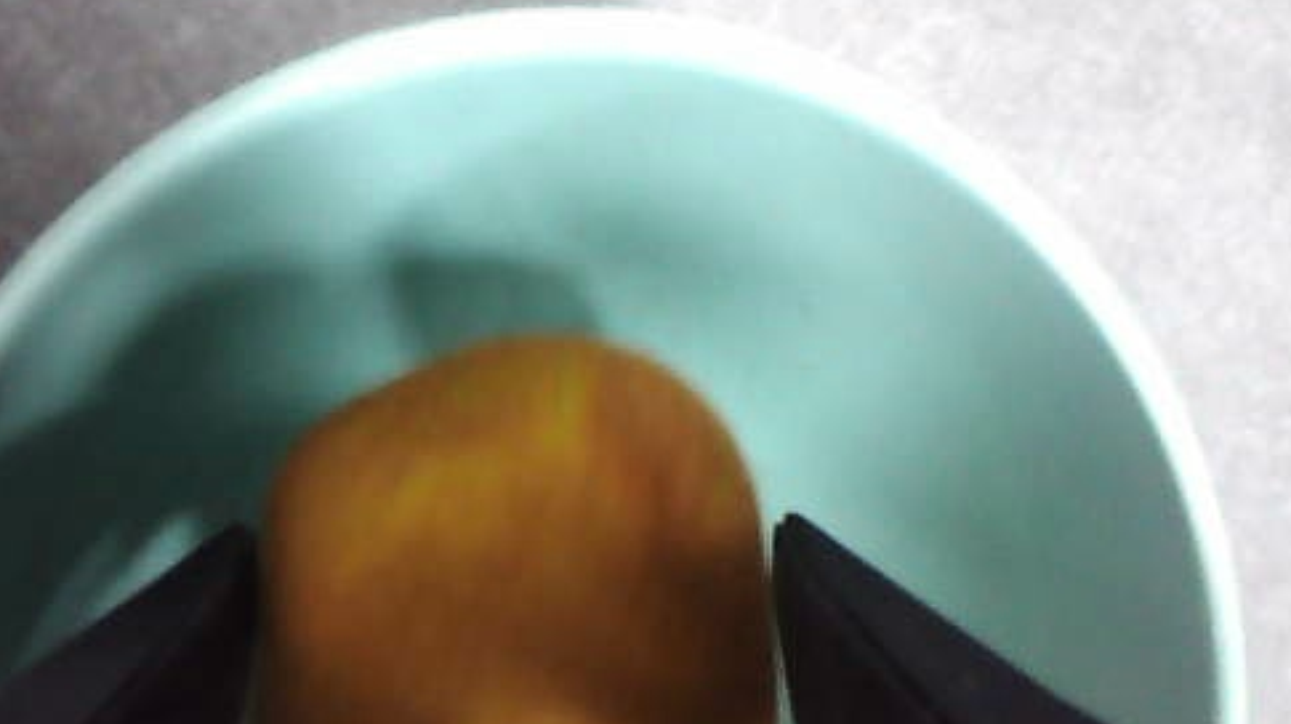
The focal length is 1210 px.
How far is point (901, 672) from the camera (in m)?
0.090
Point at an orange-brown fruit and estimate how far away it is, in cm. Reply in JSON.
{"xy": [515, 677], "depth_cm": 10.2}
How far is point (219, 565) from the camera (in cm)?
11.1
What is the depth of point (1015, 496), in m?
0.131
